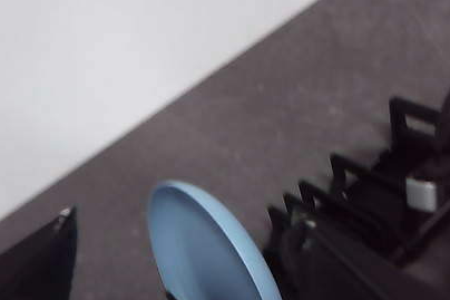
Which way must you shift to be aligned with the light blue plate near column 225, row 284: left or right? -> right
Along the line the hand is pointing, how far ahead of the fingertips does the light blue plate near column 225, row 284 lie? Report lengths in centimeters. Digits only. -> 27.1
